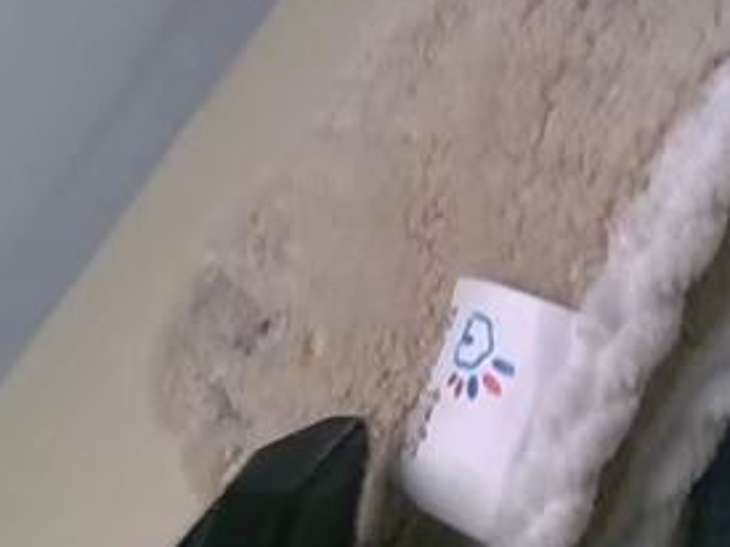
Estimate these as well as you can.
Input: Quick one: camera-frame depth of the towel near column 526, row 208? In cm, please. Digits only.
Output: 11.9
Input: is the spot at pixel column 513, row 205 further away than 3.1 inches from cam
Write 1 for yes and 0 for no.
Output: 1
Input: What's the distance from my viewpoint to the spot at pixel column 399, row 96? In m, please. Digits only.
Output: 0.159
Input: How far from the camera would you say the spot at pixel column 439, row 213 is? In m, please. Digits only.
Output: 0.134
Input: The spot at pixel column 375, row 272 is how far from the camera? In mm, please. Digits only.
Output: 140
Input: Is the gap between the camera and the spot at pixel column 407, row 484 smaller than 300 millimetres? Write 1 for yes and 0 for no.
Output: 1
